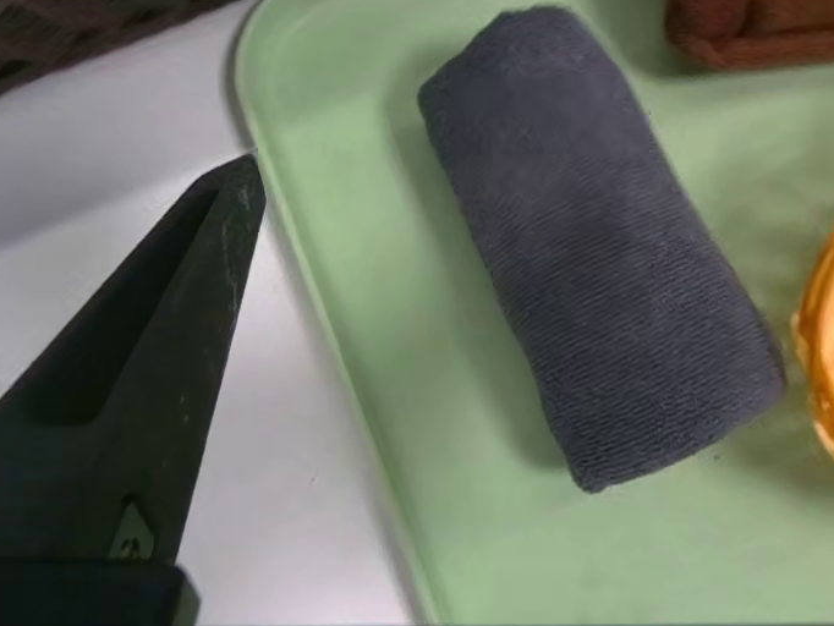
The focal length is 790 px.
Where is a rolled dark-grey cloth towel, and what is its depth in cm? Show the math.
Position in the image: (603, 251)
Opposite edges: (493, 21), (694, 452)
Apparent size = sqrt((694 - 493)^2 + (452 - 21)^2) = 476 px
Physical size: about 11.5 cm
Depth = focal length * physical size / apparent size = 790 * 11.5 / 476 = 19.1 cm
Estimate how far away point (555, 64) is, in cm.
19.7
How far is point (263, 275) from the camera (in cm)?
23.6
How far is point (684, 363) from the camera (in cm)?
17.8
